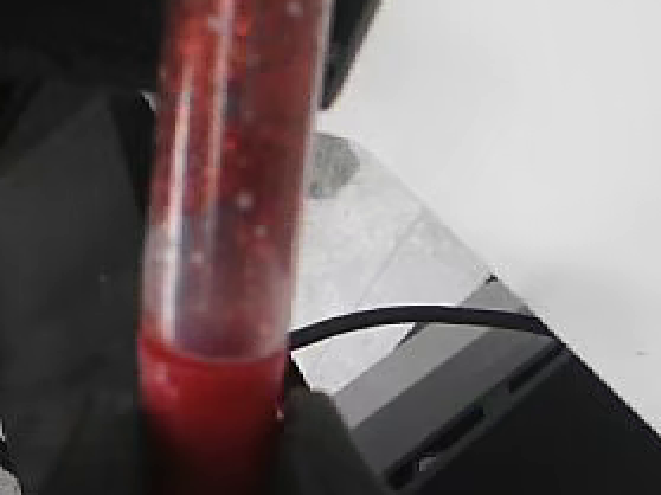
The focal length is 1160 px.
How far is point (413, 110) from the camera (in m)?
0.414
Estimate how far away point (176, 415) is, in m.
0.104
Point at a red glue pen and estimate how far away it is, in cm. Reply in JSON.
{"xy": [247, 17], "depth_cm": 9.3}
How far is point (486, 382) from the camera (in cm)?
73.9
